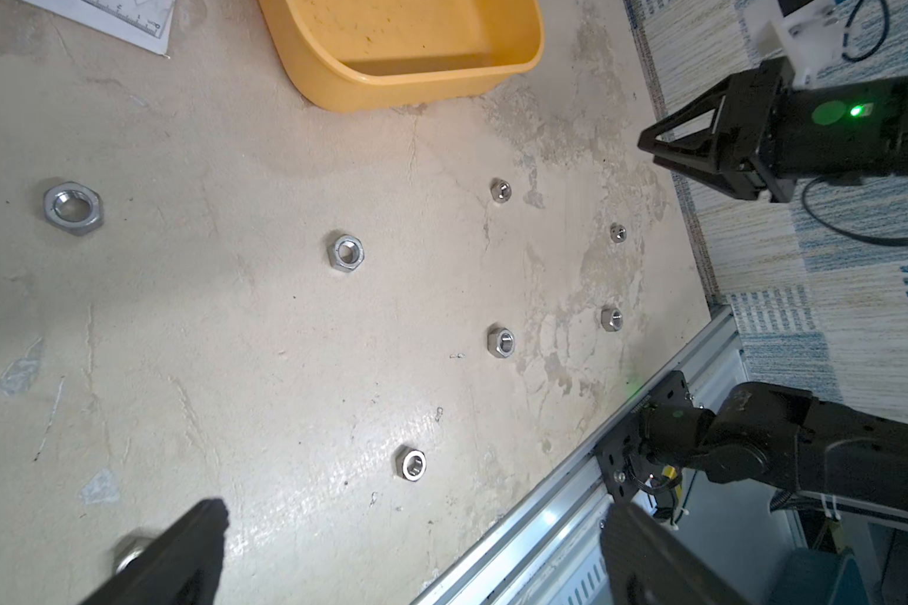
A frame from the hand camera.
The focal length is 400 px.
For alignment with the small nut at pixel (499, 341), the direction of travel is right.
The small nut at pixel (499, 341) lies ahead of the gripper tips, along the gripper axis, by twenty-four centimetres.
